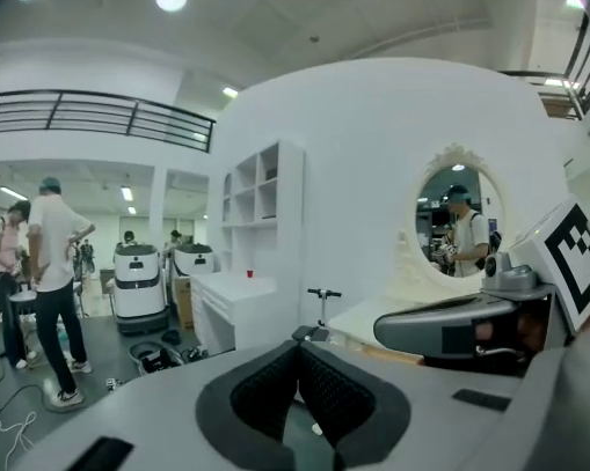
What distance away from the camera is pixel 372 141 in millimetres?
1032

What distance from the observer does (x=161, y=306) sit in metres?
1.766

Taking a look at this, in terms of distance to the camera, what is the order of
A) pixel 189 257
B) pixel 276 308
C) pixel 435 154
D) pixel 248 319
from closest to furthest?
1. pixel 435 154
2. pixel 248 319
3. pixel 276 308
4. pixel 189 257

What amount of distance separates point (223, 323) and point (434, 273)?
1.665 meters

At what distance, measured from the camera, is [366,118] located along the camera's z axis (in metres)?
1.061

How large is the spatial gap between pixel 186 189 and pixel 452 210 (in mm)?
4394

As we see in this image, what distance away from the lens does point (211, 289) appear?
118.2 centimetres

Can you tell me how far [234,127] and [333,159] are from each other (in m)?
2.049

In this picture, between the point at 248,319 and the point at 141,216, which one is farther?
the point at 141,216

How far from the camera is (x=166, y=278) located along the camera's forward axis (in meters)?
2.205

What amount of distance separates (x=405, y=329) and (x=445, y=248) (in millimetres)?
923

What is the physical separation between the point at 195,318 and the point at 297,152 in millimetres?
1858

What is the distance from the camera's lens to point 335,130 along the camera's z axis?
123.4cm

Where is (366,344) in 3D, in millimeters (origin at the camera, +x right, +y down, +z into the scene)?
(286, 425, 580)

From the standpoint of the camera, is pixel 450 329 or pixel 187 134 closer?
pixel 450 329

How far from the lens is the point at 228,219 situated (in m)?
1.761

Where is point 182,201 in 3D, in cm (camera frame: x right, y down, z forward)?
(-277.1, -88.4, 391.1)

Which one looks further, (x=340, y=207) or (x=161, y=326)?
(x=161, y=326)

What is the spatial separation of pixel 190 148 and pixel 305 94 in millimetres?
2417

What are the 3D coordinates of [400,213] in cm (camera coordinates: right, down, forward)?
(59.4, -13.5, 90.5)

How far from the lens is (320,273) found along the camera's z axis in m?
1.244

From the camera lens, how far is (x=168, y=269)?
223.5 centimetres

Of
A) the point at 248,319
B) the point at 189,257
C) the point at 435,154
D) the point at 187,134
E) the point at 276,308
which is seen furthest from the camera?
the point at 187,134
